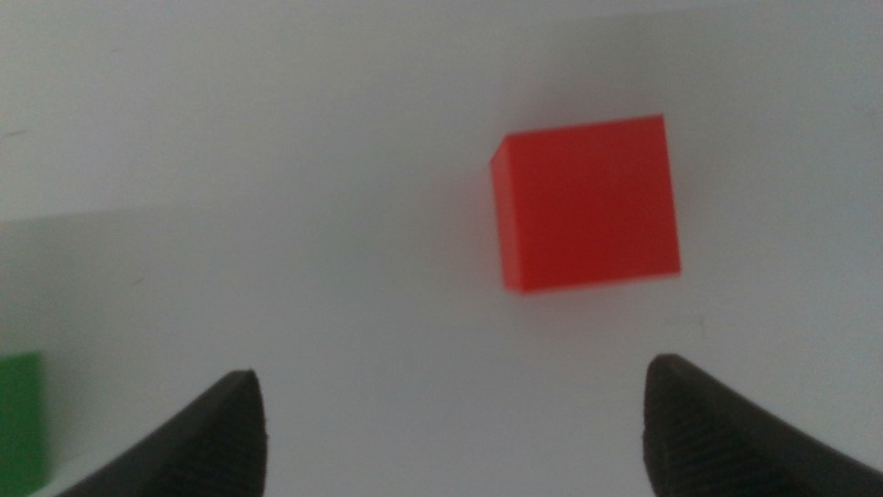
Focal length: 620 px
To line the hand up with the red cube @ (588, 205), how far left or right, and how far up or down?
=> 43 mm to the right and 10 mm up
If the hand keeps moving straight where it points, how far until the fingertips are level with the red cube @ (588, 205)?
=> 92 mm
